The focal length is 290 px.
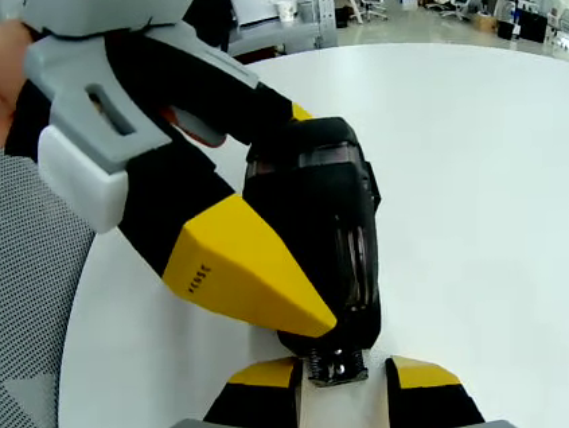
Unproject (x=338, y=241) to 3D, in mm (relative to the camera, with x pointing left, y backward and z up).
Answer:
(-17, -88, -9)

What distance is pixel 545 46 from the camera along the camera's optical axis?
7.776ft

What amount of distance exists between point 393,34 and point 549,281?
3751 millimetres

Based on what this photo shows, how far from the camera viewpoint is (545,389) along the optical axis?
2.89 inches

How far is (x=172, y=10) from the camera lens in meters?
0.101

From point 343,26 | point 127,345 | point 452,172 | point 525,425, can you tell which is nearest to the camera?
point 525,425

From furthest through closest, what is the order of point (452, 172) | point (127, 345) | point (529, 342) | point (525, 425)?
point (452, 172), point (127, 345), point (529, 342), point (525, 425)

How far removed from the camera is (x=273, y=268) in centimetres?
7.2

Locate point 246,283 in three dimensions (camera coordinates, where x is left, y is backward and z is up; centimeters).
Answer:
(1.0, -6.9, -1.7)

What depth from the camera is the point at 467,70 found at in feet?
0.977

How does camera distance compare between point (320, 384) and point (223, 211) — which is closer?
point (223, 211)

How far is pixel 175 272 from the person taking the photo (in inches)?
2.73

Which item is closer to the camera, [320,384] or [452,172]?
[320,384]

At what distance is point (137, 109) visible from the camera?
0.237ft

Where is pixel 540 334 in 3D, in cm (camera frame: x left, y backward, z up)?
(-12.9, -9.3, -6.3)

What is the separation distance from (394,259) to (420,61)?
33.4 cm

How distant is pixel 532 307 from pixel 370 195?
116 millimetres

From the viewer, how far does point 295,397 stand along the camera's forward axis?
81 millimetres

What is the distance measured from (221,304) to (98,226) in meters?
0.039

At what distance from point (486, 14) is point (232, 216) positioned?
5162 mm

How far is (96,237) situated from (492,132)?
38.5 cm

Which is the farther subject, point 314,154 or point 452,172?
point 452,172

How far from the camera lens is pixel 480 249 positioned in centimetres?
13.6
